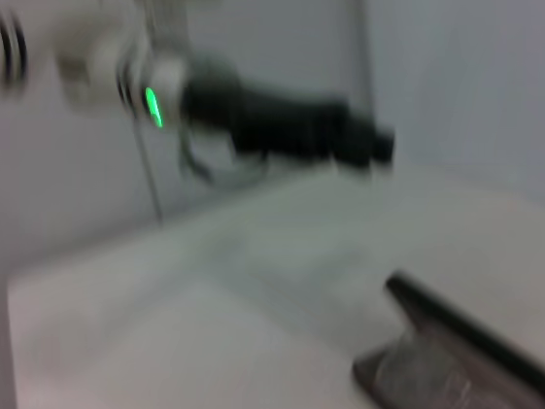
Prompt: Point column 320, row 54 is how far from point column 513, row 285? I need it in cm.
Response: 45.0cm.

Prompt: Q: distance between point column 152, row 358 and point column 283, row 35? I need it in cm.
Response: 49.4cm.

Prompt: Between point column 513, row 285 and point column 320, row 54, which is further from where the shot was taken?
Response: Point column 320, row 54.

